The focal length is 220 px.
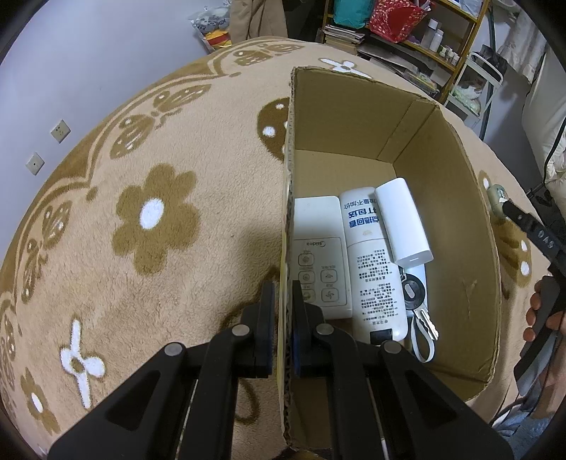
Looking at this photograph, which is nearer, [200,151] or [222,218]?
[222,218]

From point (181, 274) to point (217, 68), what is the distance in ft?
1.299

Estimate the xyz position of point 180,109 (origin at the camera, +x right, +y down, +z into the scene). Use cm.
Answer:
(-15.3, -18.8, 27.3)

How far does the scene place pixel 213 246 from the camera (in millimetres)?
194

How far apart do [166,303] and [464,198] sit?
10.65 inches

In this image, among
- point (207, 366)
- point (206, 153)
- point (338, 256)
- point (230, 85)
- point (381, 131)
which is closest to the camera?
point (207, 366)

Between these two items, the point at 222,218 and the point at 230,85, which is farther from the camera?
the point at 230,85

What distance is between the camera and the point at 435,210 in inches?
6.50

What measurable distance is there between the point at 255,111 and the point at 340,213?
189mm

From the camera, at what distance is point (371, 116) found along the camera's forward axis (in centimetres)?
17.7

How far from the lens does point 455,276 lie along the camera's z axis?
0.440 ft

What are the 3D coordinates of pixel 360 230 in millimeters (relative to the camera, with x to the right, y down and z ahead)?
(64, -1, 166)

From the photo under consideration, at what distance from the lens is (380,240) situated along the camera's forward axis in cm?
15.6

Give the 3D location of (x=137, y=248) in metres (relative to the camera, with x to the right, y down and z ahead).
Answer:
(-0.146, 0.017, 0.189)

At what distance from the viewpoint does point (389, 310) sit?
131 mm

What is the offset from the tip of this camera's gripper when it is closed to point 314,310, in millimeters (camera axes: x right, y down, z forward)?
(16, 1, -37)

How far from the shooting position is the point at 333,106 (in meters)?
0.173

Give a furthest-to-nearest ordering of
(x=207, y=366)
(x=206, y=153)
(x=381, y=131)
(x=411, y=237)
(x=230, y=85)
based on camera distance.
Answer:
(x=230, y=85), (x=206, y=153), (x=381, y=131), (x=411, y=237), (x=207, y=366)

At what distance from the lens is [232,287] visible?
181 mm

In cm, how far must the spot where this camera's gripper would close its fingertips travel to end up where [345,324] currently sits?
6.5

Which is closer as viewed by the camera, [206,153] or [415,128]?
[415,128]

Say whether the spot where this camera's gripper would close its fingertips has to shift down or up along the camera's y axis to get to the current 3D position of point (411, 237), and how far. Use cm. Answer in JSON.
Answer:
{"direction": "up", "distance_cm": 3.0}

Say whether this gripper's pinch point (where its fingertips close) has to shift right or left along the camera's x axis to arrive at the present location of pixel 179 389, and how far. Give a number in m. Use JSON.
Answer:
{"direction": "left", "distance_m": 0.033}

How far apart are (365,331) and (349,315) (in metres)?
0.017

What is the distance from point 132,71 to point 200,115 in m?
0.953

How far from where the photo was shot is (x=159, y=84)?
12.62 inches

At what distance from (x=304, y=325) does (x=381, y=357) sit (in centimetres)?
3.4
